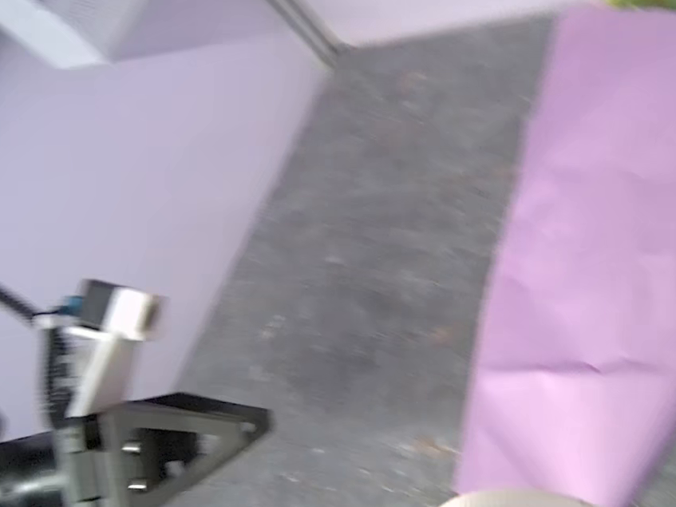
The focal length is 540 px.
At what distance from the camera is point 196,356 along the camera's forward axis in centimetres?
78.1

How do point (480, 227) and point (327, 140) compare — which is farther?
point (327, 140)

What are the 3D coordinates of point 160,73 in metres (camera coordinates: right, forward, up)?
(-0.228, 0.773, 0.219)

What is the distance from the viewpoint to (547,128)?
1.561ft

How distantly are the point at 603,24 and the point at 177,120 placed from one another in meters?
0.551

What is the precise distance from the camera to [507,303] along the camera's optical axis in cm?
40.7

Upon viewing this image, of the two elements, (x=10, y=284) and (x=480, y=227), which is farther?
(x=10, y=284)

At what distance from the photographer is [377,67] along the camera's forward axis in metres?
0.802

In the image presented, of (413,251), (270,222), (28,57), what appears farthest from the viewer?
(270,222)

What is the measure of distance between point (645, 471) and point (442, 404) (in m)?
0.181

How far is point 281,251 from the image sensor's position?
0.754m

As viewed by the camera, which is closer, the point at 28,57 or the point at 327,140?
the point at 28,57

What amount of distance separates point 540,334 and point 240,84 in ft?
2.014

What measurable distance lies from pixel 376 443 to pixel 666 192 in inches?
12.50

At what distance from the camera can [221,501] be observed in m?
0.610

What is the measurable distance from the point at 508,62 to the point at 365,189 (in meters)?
0.218

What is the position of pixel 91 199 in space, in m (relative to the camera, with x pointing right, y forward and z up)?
(-0.302, 0.731, 0.060)

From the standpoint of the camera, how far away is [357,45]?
2.856 feet

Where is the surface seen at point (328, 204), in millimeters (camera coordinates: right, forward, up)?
(-7, 729, 59)

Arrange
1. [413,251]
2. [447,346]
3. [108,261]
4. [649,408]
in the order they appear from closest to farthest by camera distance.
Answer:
[649,408] → [447,346] → [413,251] → [108,261]

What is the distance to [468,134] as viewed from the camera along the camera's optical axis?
602 millimetres

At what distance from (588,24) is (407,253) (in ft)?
0.892

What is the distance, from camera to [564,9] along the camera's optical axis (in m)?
0.589
